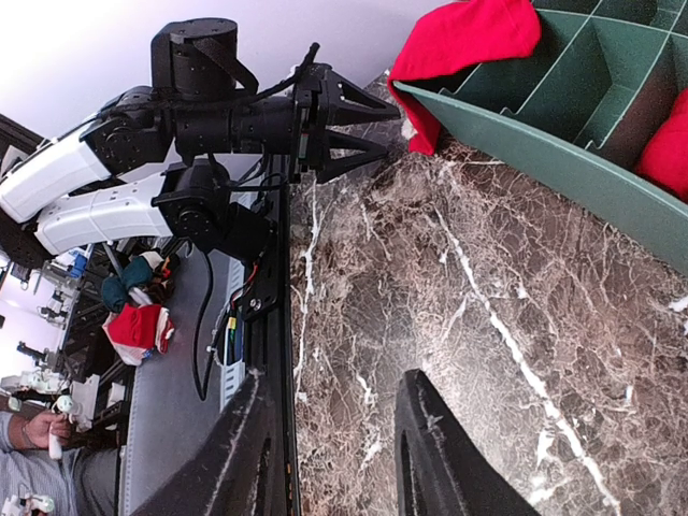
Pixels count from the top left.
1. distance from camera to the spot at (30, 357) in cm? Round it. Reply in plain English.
217 cm from the camera.
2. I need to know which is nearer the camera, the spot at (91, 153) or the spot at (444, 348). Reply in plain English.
The spot at (444, 348) is nearer the lens.
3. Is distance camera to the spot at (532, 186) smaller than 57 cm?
yes
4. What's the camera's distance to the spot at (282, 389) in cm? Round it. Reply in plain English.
Maybe 34 cm.
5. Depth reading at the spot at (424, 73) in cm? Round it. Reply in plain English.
Looks like 25 cm.
